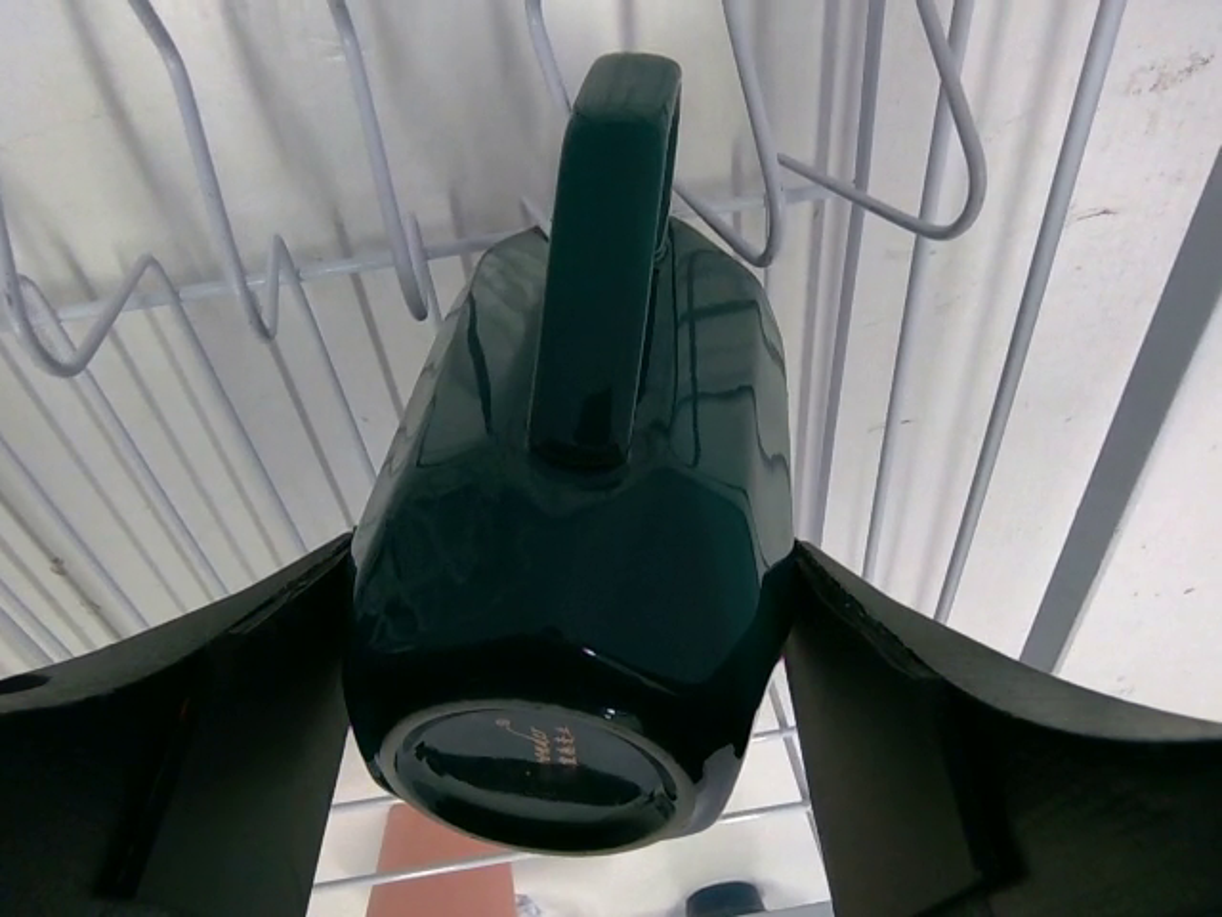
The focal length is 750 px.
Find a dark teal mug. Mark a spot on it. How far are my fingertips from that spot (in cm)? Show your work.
Where the fingertips would meet: pixel (578, 552), depth ≈ 14.9 cm
Dark teal mug: pixel (575, 543), depth ≈ 10.2 cm
Ahead = object depth − fingertip depth = 10.2 − 14.9 = -4.7 cm
Right of the fingertips ≈ 0.1 cm
Down from the fingertips ≈ -0.7 cm
Distance = √(ahead² + right² + down²) = √((-4.7)² + 0.1² + (-0.7)²) = 4.8 cm
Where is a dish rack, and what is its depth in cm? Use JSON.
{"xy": [73, 602], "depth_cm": 26.9}
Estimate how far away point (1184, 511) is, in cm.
31.5
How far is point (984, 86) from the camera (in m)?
0.20
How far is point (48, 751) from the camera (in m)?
0.06
